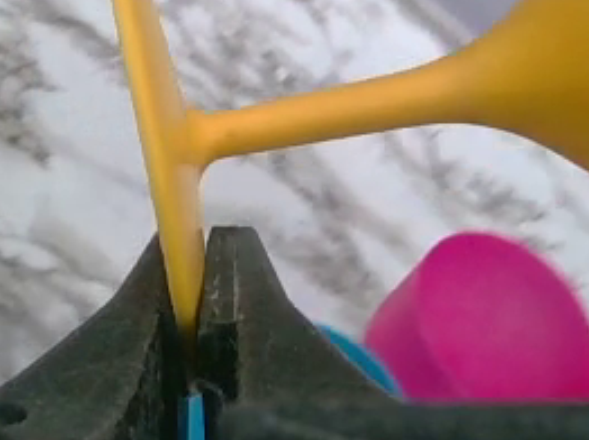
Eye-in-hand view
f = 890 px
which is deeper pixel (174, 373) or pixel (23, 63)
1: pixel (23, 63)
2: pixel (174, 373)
1
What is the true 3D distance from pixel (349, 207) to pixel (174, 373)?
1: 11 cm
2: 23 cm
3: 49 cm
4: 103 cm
3
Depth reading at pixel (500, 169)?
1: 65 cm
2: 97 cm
1
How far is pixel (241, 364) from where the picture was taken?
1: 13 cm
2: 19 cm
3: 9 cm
3
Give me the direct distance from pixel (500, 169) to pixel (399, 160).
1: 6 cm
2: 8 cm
2
